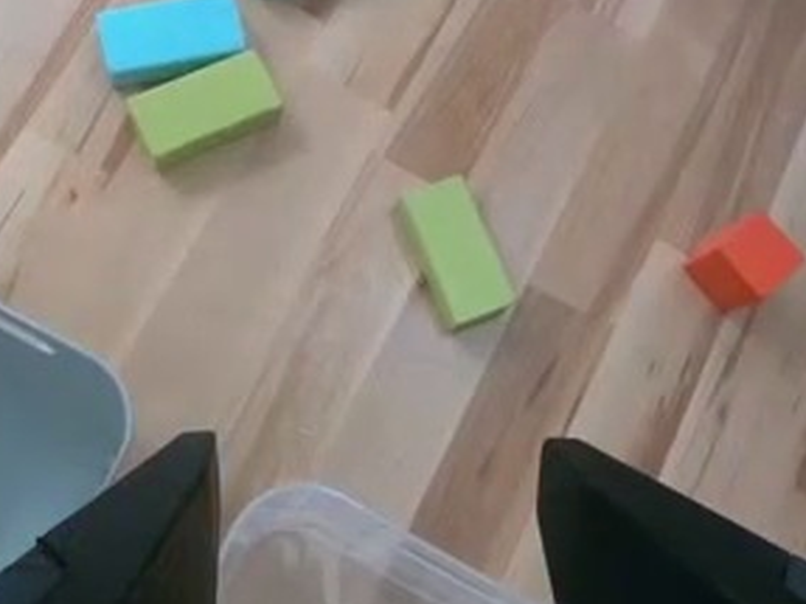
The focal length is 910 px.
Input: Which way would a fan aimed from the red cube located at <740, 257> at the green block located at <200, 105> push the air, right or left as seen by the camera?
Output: left
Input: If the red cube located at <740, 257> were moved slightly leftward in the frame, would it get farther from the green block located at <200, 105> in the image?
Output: no
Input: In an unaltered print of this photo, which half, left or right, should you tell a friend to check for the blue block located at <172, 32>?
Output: left
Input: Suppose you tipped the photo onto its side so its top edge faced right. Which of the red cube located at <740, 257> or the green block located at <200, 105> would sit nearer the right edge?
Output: the green block
